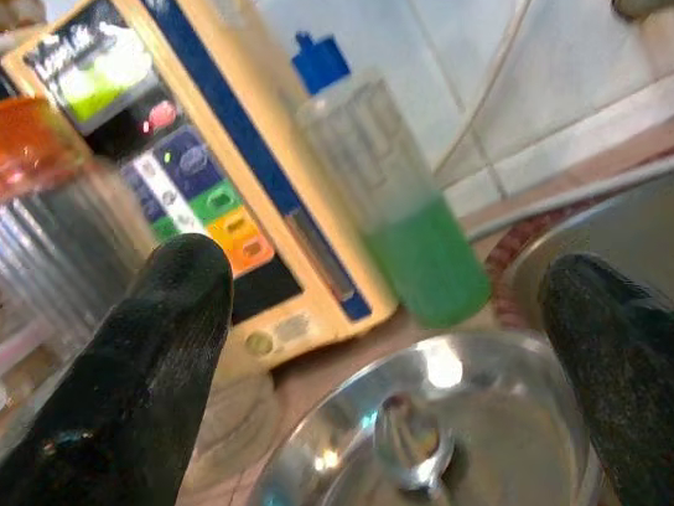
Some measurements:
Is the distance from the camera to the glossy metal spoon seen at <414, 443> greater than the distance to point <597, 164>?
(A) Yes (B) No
B
